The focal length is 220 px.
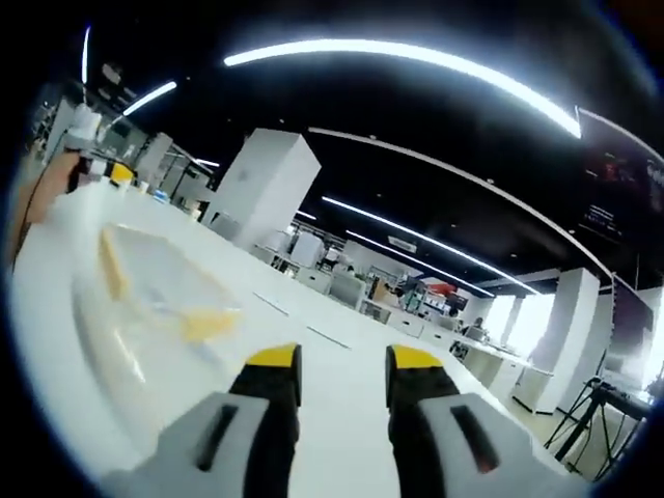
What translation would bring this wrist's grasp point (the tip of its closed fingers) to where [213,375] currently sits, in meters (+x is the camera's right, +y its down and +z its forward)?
(-0.146, 0.071, 0.040)

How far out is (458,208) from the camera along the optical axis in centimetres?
322.0

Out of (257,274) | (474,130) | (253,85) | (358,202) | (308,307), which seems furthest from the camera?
(358,202)

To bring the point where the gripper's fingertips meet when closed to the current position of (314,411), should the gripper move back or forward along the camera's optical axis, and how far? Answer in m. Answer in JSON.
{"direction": "forward", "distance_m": 0.066}

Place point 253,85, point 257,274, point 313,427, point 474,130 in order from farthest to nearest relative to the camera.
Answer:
1. point 253,85
2. point 474,130
3. point 257,274
4. point 313,427

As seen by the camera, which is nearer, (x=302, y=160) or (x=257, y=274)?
(x=257, y=274)

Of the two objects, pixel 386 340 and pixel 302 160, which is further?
pixel 302 160

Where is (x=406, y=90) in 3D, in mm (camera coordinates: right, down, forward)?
(644, -1699, 1775)

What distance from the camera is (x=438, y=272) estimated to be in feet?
15.253

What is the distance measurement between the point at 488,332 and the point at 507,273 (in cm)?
155.6

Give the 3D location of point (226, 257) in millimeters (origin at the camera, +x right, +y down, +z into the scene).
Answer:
(-481, 24, 798)

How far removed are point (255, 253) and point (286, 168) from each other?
138.7 cm

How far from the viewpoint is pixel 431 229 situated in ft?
14.382

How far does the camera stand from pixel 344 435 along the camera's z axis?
16.7 cm

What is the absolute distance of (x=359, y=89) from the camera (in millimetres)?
2010

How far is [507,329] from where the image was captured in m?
4.047

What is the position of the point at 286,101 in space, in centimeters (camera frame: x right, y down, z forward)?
(-85.1, -221.1, 256.3)

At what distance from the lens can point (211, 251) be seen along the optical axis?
736 mm

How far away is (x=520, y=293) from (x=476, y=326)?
177.4 centimetres

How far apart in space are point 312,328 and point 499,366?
2650 mm

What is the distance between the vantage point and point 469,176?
2.225 metres

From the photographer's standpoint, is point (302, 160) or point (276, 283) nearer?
point (276, 283)

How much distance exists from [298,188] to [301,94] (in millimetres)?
1634

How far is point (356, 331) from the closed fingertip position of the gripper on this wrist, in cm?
57.0

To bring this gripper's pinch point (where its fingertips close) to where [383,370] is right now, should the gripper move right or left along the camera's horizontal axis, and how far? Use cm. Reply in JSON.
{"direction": "right", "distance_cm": 7.0}

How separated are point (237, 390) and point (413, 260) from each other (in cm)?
489.0

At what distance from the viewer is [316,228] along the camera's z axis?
5126 mm
